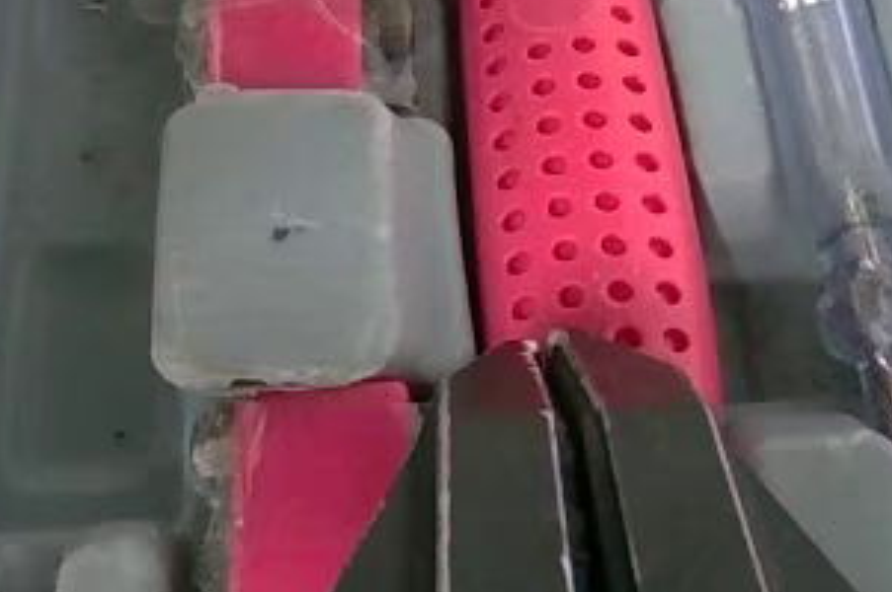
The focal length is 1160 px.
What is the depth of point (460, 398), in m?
0.090
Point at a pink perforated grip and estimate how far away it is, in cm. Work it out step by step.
Location: (567, 105)
Edge pixels: (464, 82), (662, 61)
Apparent size = √((662 - 464)² + (82 - 61)²) = 199 px
Real size ≈ 2.0 cm
Depth = focal length · real size / apparent size = 1160 · 2.0 / 199 = 11.7 cm
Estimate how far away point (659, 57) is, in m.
0.117
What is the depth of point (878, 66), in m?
0.122
